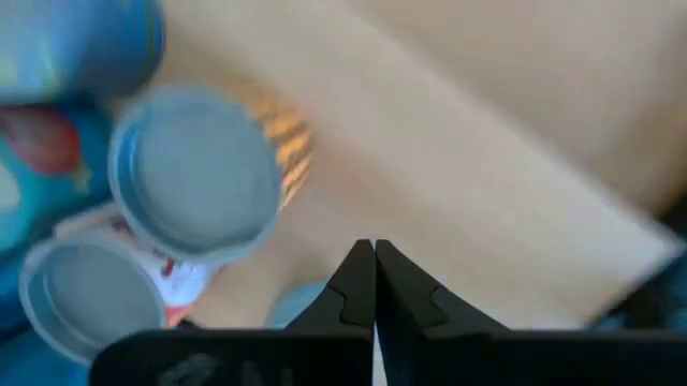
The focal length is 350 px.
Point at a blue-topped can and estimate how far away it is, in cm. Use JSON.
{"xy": [54, 135], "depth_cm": 14.5}
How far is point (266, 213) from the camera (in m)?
0.126
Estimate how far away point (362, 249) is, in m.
0.091
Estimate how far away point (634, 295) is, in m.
0.180
